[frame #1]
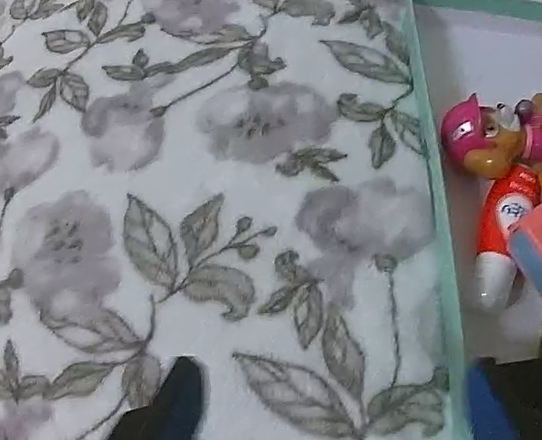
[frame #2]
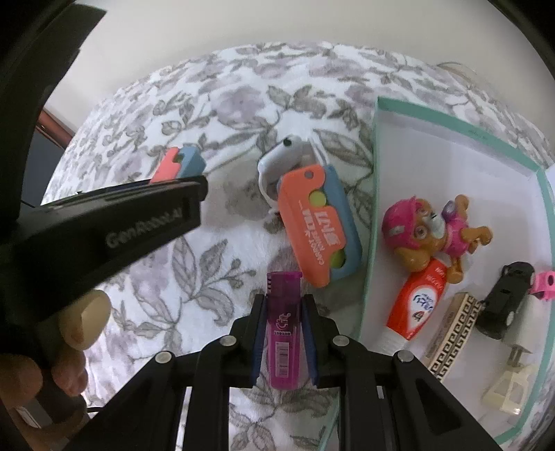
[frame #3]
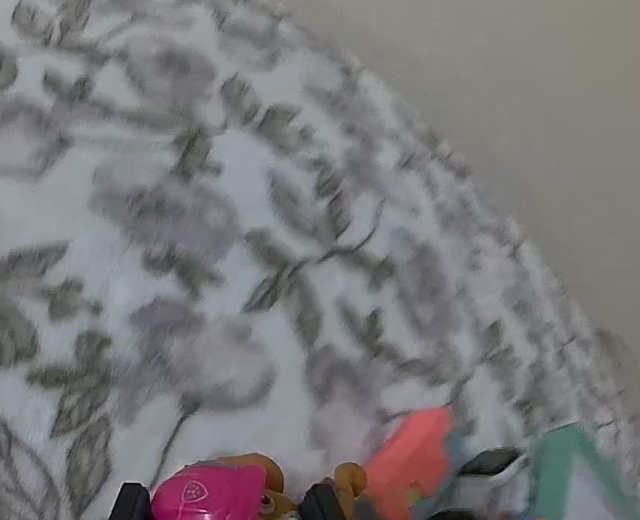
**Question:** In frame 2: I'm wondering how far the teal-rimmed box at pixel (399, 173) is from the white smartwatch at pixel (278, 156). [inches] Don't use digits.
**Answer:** Four inches

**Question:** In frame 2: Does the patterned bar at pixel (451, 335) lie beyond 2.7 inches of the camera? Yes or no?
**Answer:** Yes

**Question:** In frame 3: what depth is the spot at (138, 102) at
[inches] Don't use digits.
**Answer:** Ten inches

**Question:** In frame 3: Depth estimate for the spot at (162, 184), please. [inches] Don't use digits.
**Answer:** Nine inches

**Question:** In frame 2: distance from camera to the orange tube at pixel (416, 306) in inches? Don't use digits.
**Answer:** Four inches

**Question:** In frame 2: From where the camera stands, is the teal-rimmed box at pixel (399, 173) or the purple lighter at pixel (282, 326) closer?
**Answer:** The purple lighter

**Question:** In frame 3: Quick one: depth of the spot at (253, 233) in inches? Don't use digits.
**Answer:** Nine inches

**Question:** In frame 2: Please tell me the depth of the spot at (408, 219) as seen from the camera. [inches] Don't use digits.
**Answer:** Four inches

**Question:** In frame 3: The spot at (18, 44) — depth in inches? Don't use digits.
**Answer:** Nine inches

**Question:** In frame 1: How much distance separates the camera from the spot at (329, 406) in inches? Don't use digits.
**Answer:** Seven inches

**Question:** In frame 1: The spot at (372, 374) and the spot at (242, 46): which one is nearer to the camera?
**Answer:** The spot at (372, 374)

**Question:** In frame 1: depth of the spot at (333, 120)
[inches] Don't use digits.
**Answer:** Ten inches

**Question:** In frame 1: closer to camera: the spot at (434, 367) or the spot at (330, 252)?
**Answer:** The spot at (434, 367)

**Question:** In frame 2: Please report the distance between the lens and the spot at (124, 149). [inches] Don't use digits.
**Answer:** Nine inches

